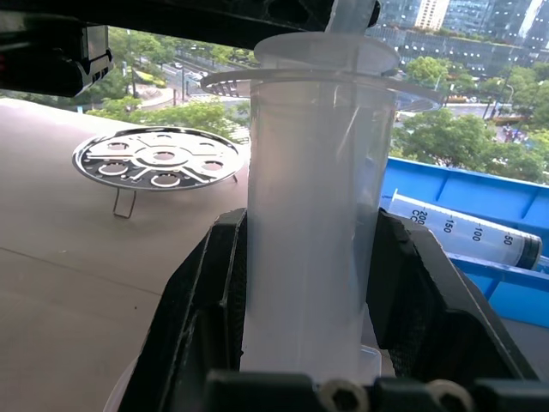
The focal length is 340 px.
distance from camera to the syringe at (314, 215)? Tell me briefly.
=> It's about 80 mm away.
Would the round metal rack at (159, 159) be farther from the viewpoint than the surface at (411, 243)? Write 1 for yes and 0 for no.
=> 1
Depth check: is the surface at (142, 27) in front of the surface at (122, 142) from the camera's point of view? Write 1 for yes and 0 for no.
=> 1
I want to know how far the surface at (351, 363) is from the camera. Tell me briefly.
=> About 95 mm.
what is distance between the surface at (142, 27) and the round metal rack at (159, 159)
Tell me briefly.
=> The distance is about 364 mm.
